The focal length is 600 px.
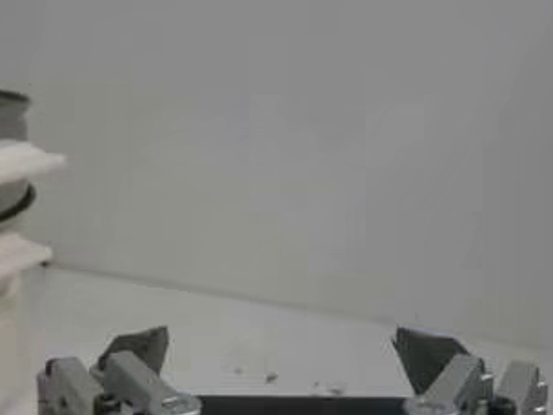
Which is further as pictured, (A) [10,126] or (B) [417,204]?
(B) [417,204]

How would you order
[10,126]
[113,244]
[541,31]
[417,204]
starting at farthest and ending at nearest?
[113,244] > [417,204] > [541,31] > [10,126]

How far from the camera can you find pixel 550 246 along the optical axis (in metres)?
0.59

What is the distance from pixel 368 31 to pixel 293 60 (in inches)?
3.08

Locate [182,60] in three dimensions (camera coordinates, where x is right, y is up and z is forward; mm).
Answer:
(-100, 155, 626)

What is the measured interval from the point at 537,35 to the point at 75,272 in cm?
55.5

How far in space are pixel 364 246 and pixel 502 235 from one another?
136mm

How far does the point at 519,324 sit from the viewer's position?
2.002 feet

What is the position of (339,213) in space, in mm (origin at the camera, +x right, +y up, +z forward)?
(64, -7, 624)

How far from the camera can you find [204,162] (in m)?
0.65

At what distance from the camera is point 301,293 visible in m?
0.65

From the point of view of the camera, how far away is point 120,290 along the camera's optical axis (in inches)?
25.98

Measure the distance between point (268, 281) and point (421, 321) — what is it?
0.549 feet

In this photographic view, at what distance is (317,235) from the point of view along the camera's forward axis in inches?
25.00

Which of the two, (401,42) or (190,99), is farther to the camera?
(190,99)

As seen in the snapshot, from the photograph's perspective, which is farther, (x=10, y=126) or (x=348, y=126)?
(x=348, y=126)

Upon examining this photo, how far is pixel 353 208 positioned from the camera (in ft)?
2.03

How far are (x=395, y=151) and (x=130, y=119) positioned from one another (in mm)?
290

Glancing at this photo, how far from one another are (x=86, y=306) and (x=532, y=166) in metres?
0.47

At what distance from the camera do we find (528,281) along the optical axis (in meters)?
0.60

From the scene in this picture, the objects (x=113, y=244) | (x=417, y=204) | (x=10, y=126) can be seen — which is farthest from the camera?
(x=113, y=244)

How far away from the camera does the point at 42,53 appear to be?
2.175ft

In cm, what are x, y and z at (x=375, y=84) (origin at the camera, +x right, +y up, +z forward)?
(9.7, 12.1, 58.8)
